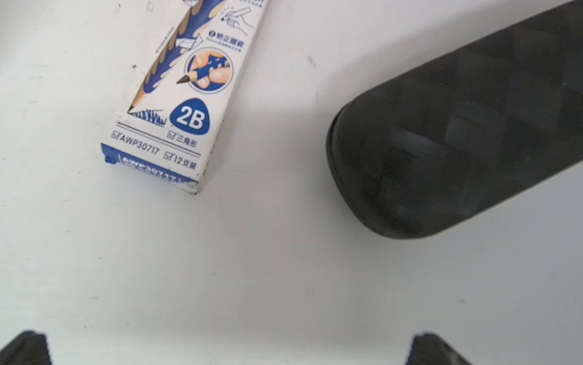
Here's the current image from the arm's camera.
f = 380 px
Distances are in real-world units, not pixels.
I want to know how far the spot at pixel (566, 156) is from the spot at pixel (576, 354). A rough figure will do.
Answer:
0.07 metres
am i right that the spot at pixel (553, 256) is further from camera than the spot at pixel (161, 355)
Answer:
yes
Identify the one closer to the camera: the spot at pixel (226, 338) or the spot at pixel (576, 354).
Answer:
the spot at pixel (226, 338)
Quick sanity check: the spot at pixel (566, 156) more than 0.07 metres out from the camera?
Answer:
yes
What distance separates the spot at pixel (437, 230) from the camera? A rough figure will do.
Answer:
0.16 metres
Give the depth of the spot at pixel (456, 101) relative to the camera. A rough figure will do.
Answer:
0.16 metres
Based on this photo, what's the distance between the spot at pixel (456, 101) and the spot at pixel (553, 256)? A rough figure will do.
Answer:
0.08 metres
